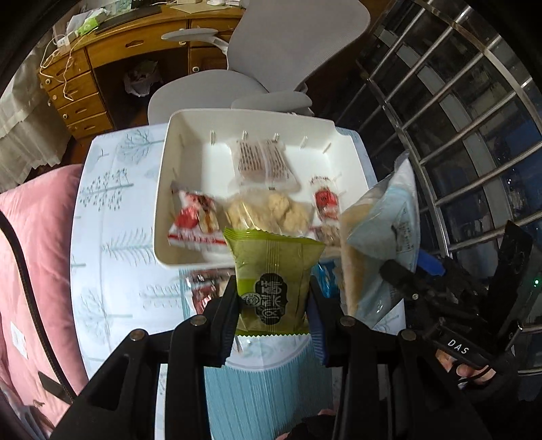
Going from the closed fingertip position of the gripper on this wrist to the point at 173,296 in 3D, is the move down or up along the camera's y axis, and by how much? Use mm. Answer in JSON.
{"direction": "down", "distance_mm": 68}

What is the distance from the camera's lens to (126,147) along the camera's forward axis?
13.07 inches

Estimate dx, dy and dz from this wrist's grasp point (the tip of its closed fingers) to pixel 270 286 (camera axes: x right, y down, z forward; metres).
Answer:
(0.001, -0.008, -0.035)

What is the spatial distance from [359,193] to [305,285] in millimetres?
287

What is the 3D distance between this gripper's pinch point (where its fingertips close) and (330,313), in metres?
0.05

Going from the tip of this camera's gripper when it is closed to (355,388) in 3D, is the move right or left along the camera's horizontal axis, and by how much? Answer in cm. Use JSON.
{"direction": "right", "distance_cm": 2.7}

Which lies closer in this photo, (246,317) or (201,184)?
(246,317)

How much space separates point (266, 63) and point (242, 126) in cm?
44.1

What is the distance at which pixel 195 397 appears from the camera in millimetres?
43

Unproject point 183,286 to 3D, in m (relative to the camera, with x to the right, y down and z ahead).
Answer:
(-0.130, 0.088, 0.291)

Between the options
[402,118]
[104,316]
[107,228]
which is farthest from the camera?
[402,118]

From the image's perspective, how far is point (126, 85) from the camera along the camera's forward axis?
862 millimetres

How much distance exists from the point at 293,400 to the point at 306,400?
0.03m

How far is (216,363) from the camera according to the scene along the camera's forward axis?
0.07 metres

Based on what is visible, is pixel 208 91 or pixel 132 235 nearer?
pixel 132 235

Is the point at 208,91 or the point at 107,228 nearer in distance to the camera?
the point at 107,228

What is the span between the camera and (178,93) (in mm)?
633

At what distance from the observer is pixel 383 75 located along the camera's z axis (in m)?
0.47

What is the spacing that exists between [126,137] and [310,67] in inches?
20.47

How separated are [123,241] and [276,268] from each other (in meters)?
0.31

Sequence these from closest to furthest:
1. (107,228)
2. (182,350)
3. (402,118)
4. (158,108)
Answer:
(182,350), (107,228), (402,118), (158,108)

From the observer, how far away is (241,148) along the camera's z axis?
0.34 m

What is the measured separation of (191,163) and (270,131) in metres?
0.16

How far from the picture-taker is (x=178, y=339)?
6.5 centimetres

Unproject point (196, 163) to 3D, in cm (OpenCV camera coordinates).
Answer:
(-13.1, -11.9, 35.2)

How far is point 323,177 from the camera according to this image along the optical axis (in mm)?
388

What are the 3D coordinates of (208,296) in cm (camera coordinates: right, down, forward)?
(-8.5, 9.6, 27.8)
